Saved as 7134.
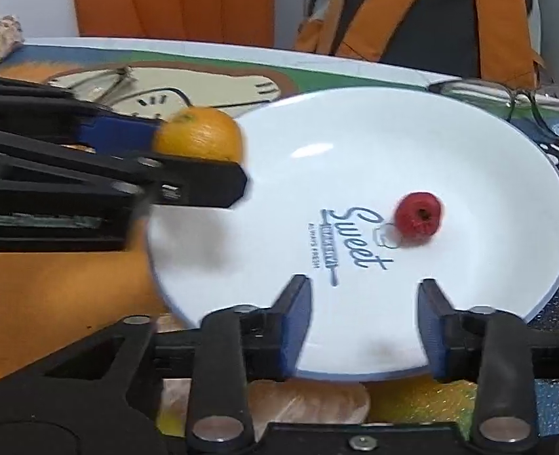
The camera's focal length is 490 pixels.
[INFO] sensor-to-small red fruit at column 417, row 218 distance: 235 mm
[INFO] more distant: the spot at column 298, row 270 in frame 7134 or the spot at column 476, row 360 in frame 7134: the spot at column 298, row 270 in frame 7134
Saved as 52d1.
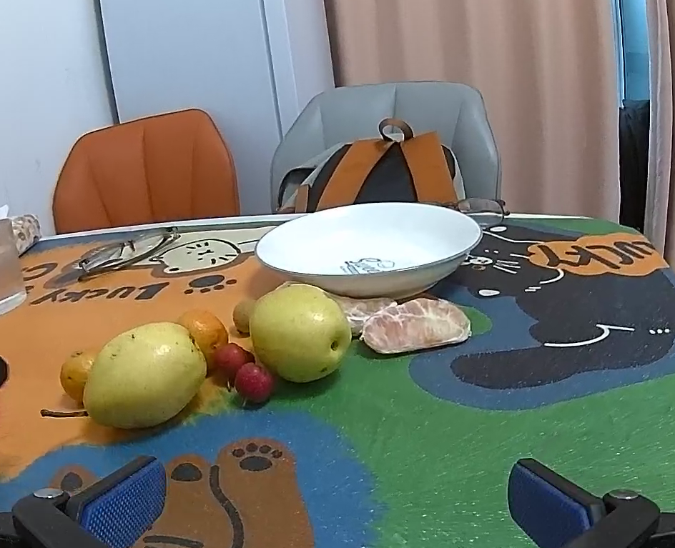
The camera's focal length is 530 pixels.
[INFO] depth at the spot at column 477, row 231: 466 mm
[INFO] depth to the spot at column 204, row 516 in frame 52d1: 238 mm
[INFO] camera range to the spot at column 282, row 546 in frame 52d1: 216 mm
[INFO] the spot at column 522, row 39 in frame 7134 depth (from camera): 519 mm
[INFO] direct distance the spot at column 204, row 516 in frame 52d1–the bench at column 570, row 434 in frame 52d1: 199 mm
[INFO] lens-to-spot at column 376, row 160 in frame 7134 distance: 289 mm
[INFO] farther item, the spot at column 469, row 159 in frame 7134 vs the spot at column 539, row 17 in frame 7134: the spot at column 539, row 17 in frame 7134
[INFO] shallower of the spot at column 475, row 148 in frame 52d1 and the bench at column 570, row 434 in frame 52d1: the bench at column 570, row 434 in frame 52d1
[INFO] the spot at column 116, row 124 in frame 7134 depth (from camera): 197 mm
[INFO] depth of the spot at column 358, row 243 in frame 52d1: 549 mm
